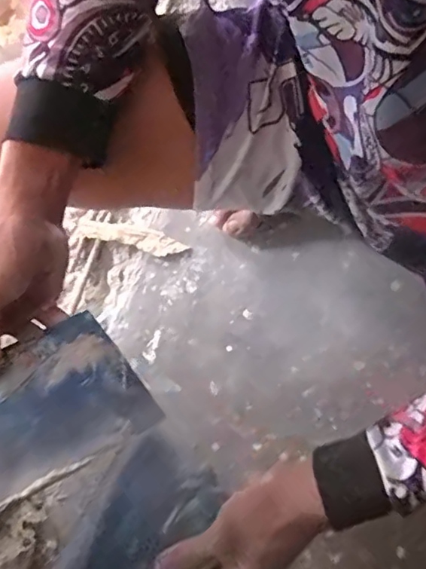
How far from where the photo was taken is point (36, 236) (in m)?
0.373

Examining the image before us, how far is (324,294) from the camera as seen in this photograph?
73.6 centimetres

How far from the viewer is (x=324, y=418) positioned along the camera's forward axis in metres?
0.709

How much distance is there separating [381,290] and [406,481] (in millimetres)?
372

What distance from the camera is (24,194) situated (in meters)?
0.363

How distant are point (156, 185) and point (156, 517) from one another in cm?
26.8

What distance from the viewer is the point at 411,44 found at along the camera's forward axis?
270 mm

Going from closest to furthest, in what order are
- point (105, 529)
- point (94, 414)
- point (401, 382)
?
point (94, 414) → point (105, 529) → point (401, 382)

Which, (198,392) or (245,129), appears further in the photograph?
(198,392)

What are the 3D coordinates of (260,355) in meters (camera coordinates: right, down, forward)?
(0.061, 0.091, 0.726)

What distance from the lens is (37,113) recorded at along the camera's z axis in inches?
14.73

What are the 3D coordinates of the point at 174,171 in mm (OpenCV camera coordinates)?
(-34, -98, 466)

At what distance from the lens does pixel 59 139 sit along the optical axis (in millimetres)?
386

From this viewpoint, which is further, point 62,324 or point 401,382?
point 401,382

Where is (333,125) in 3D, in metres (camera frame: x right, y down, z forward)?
(0.088, -0.117, 0.400)

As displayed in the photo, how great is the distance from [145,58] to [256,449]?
48.9 centimetres

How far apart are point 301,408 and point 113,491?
1.074 feet

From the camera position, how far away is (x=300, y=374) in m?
0.719

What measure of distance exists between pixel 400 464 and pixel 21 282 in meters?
0.289

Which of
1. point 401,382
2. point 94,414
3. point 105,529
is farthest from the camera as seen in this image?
point 401,382

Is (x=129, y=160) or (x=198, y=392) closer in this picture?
(x=129, y=160)

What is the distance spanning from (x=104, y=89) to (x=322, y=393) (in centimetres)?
47.7

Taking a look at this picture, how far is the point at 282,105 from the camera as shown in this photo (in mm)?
466
